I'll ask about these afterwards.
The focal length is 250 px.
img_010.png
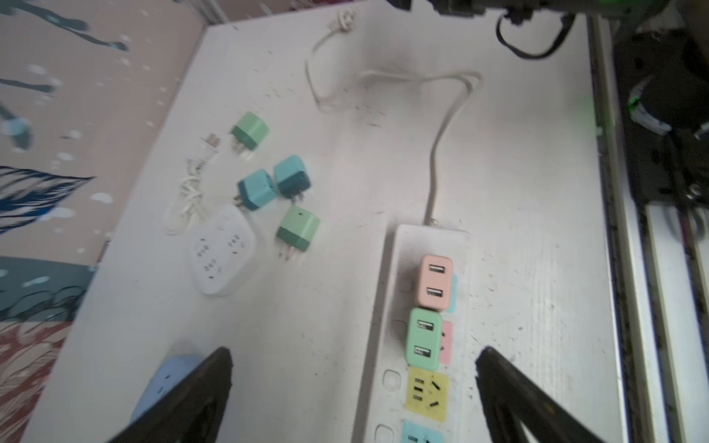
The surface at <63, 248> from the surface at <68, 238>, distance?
16 millimetres
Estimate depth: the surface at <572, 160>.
276 millimetres
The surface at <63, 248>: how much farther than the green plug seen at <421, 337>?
218 millimetres
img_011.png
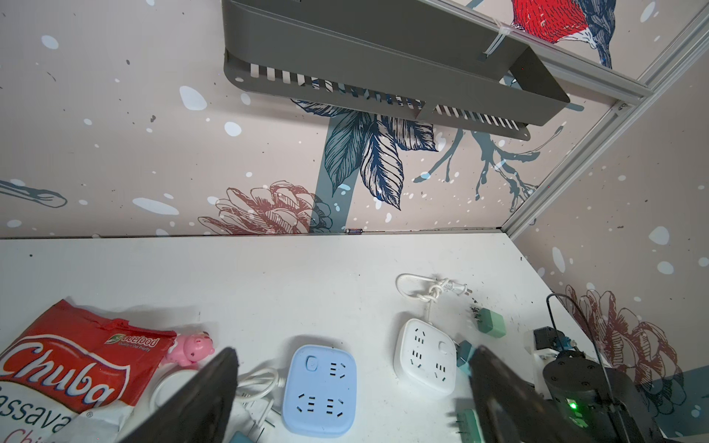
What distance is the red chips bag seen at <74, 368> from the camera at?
280 millimetres
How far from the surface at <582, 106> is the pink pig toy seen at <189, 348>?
853 millimetres
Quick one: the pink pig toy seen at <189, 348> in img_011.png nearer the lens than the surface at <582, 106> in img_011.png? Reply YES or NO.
YES
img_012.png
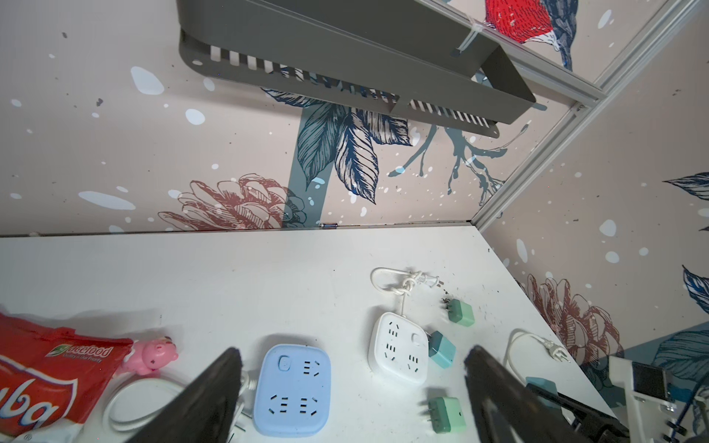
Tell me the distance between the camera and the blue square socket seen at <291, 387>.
332 millimetres
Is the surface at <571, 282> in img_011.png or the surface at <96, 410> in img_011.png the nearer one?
The surface at <96, 410> in img_011.png
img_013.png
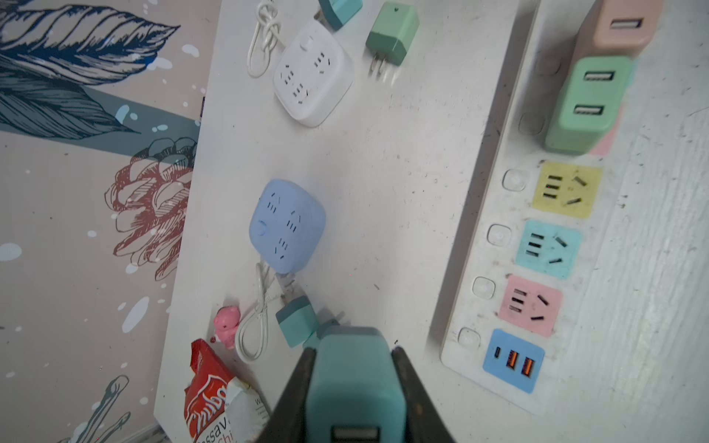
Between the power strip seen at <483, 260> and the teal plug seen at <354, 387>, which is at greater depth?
The power strip
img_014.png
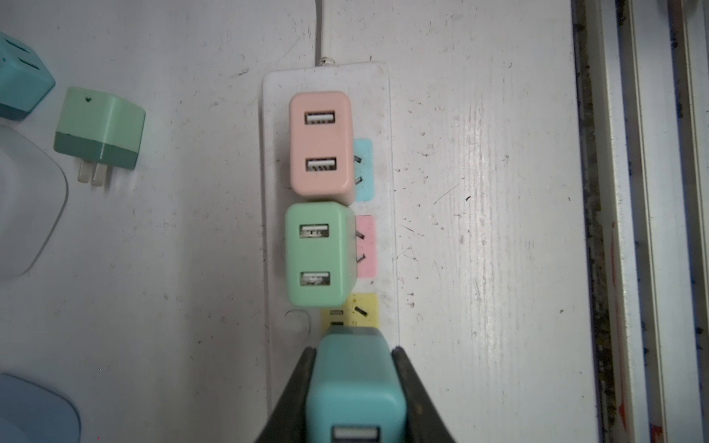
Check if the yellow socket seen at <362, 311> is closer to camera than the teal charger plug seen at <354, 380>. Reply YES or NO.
NO
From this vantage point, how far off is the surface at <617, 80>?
160 millimetres
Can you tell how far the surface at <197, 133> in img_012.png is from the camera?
377 millimetres
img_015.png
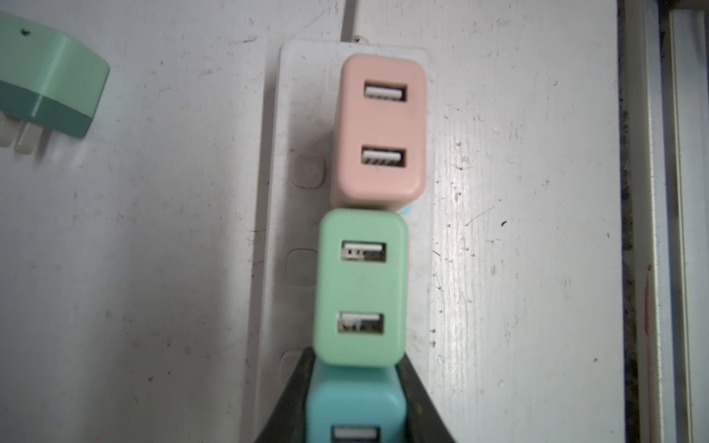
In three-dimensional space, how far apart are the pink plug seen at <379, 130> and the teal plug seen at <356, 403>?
68 millimetres
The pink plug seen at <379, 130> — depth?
70 millimetres
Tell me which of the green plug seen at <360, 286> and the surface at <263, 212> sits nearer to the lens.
The green plug seen at <360, 286>
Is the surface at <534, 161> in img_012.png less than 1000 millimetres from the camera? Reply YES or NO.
YES
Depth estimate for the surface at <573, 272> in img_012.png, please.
628 millimetres
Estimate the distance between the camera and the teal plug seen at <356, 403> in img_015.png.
63 millimetres
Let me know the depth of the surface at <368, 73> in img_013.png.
297 millimetres
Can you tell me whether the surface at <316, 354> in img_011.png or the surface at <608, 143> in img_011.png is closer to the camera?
The surface at <316, 354> in img_011.png
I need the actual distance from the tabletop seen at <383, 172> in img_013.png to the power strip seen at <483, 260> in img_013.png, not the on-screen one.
134 millimetres
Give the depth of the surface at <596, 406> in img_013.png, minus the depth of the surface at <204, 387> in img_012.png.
115 millimetres
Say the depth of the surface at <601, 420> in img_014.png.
168 millimetres
